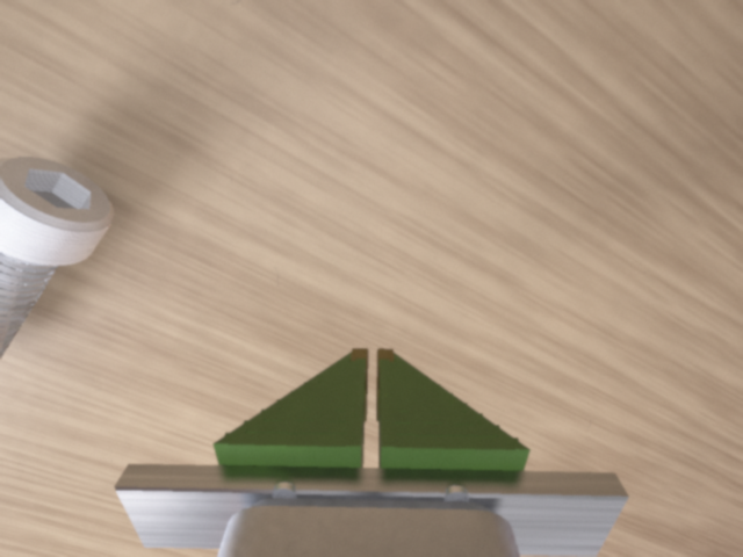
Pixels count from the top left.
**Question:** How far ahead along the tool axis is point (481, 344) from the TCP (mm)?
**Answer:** Roughly 36 millimeters ahead of the tips.

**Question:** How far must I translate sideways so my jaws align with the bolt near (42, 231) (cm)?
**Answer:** Close to 9.1 centimeters to the left.

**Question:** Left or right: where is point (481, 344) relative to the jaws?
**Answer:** My answer: right.

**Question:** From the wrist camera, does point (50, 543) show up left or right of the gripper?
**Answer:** The answer is left.

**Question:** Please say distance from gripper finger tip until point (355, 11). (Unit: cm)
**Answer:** My estimate: 10.4 centimeters.

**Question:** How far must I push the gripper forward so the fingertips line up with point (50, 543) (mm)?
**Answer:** Around 28 millimeters to go.

